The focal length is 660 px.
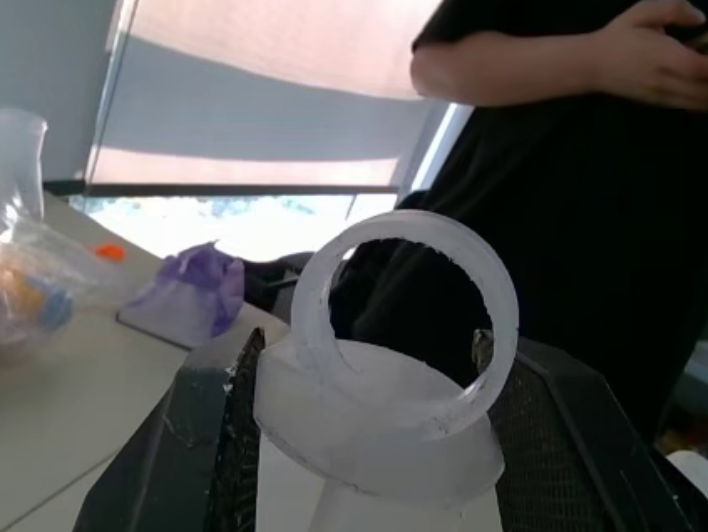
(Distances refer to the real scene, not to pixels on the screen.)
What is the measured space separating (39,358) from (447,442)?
0.50 m

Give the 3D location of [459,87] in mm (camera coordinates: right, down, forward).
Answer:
(129, -221, 835)

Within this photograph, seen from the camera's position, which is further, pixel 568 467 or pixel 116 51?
pixel 116 51

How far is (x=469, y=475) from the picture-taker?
3.43 inches

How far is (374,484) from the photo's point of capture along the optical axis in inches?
3.37

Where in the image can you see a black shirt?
[645, 146]

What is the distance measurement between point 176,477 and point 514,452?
0.151ft

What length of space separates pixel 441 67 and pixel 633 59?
24.0 centimetres

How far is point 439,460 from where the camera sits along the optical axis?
8.6cm

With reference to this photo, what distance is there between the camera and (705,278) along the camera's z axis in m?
0.86

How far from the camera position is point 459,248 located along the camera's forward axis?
84 mm

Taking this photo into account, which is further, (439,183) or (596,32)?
(439,183)

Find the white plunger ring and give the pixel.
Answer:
[405, 323]

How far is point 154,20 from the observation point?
106.8 centimetres

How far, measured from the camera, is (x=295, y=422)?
89 millimetres

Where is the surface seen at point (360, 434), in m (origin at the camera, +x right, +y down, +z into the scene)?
(0.001, 0.022, 0.087)

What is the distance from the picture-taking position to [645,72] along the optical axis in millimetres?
672

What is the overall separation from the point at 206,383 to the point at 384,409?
0.97 inches

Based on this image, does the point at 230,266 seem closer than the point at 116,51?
Yes
